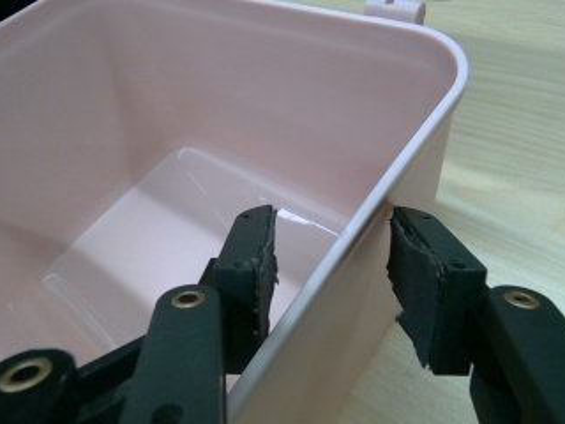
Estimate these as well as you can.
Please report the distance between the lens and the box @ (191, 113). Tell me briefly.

Maybe 27.2 cm.

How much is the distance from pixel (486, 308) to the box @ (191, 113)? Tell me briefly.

About 24.3 cm, straight-line.

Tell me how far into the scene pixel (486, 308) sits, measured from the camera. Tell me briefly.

6.8 cm, roughly.

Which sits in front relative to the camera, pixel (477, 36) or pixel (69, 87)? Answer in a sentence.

It looks like pixel (69, 87) is nearer.

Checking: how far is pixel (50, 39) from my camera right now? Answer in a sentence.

It's roughly 21.6 cm from the lens.

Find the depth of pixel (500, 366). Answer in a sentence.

It's about 6.3 cm away.

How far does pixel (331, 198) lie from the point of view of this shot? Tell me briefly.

Close to 23.7 cm.

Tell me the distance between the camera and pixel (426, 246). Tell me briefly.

Roughly 8.0 cm.

